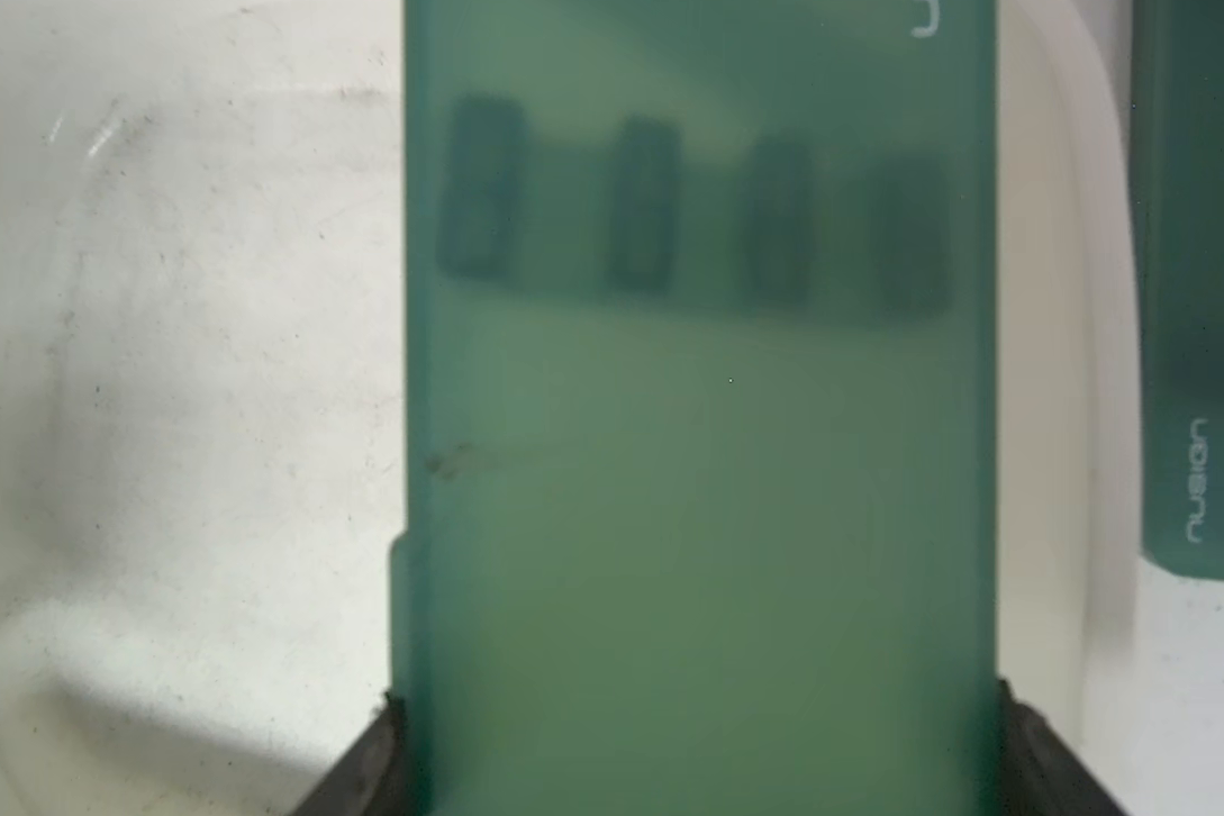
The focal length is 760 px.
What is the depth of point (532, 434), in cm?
7.9
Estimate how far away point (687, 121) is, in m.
0.081
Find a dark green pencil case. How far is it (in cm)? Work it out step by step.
Location: (695, 201)
Edge pixels: (404, 340), (994, 337)
Apparent size = √((994 − 404)² + (340 − 337)²) = 590 px
Physical size ≈ 6.3 cm
Depth = focal length × physical size ÷ apparent size = 760 × 6.3 ÷ 590 = 8.1 cm
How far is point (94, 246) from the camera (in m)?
0.263
